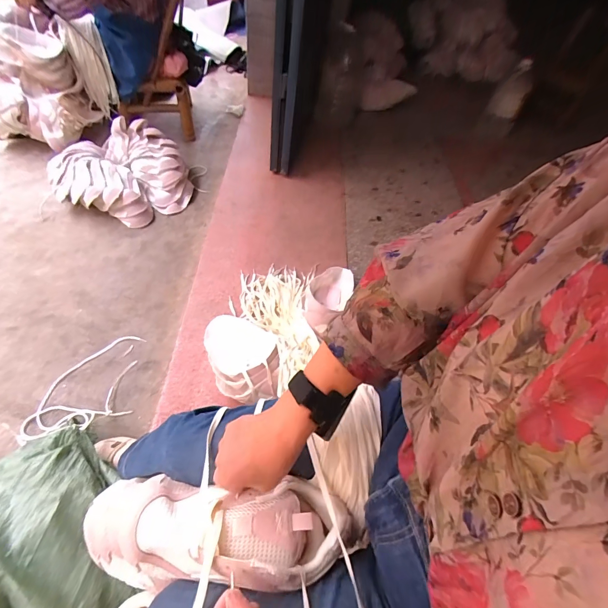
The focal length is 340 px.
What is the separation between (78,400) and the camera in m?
0.874

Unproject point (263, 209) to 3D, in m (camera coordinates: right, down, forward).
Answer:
(-0.162, -0.377, 1.343)

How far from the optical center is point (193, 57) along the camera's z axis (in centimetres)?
138.7

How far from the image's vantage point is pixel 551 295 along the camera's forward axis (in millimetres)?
180

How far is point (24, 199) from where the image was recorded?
136.3 cm

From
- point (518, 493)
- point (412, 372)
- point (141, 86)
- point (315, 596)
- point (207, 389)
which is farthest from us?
point (141, 86)

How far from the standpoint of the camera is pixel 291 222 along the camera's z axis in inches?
51.86

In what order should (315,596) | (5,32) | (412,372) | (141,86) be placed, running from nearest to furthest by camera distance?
(412,372)
(315,596)
(5,32)
(141,86)

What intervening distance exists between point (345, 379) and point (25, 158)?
180.5 cm

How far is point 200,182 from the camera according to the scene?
1434 millimetres

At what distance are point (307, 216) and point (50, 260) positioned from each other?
35.96 inches

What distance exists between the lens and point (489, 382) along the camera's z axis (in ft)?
0.653

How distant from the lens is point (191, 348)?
972 millimetres

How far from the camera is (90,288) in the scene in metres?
1.067

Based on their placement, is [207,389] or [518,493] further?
[207,389]

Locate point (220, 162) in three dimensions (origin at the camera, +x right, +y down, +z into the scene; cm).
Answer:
(-38.6, -65.4, 156.7)

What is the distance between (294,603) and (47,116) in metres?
1.745

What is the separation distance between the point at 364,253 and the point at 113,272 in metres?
0.881

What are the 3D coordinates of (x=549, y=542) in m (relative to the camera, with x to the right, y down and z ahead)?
(0.113, 0.109, 0.155)

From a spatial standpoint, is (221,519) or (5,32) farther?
(5,32)

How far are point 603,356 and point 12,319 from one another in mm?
1299

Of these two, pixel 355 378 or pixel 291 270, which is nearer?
pixel 355 378

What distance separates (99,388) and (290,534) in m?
0.752
